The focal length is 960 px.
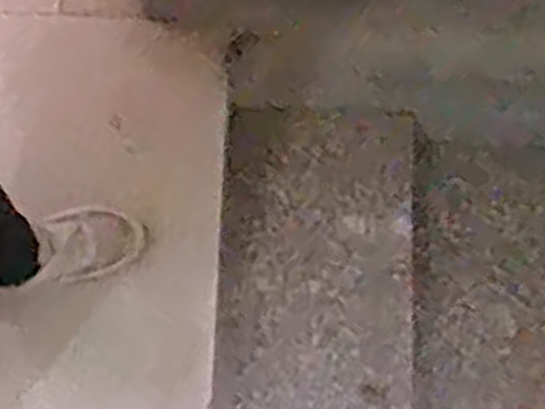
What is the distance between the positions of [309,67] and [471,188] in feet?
1.03

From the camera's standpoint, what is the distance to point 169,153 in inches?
50.39

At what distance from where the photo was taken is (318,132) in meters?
1.32

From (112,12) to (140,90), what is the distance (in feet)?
0.37

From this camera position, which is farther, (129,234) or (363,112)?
(363,112)

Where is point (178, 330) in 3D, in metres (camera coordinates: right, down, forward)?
(-0.121, 0.161, 1.218)

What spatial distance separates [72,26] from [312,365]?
0.56 m

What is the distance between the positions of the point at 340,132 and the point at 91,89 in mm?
343

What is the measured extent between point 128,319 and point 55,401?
135mm

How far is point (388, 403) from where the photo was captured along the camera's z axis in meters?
1.27

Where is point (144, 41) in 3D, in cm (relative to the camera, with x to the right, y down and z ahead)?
(-17.3, -22.0, 128.8)

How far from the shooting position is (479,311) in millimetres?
1443

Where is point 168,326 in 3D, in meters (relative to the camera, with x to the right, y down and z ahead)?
(-0.133, 0.156, 1.213)

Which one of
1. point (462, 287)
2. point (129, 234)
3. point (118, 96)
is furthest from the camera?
point (462, 287)

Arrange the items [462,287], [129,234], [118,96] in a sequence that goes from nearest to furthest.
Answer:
[129,234], [118,96], [462,287]

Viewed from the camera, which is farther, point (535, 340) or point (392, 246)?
point (535, 340)

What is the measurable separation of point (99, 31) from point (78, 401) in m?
0.49

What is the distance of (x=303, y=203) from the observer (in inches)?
51.99

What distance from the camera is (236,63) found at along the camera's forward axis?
1.31 meters

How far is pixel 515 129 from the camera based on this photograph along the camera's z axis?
141.2 cm

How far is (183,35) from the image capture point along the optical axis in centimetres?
129.4

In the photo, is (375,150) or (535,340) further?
(535,340)

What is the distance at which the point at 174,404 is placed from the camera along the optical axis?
3.846 feet
